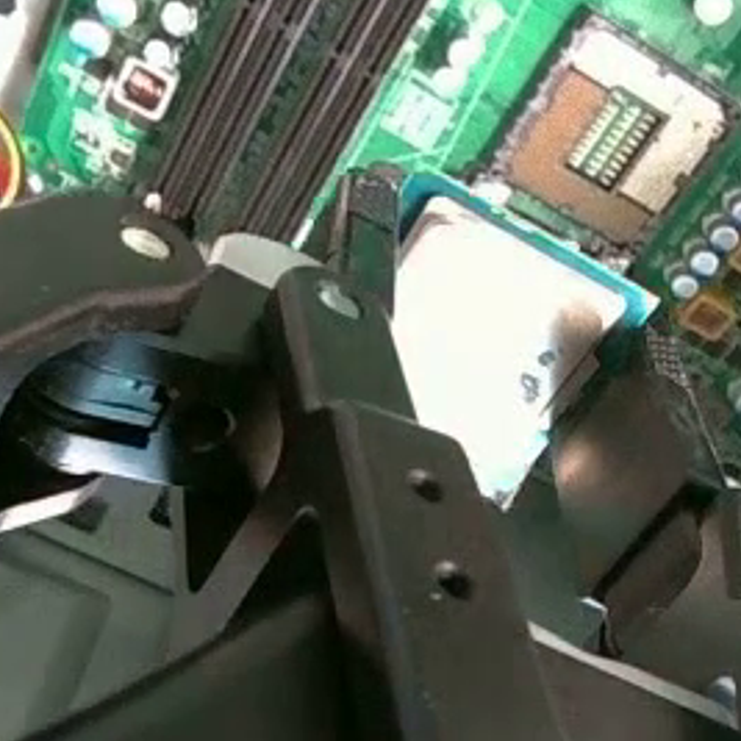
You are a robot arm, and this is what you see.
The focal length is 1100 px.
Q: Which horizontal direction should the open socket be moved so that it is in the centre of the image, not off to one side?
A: Left
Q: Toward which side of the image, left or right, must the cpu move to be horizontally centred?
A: Left
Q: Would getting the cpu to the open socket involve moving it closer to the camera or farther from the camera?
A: Farther
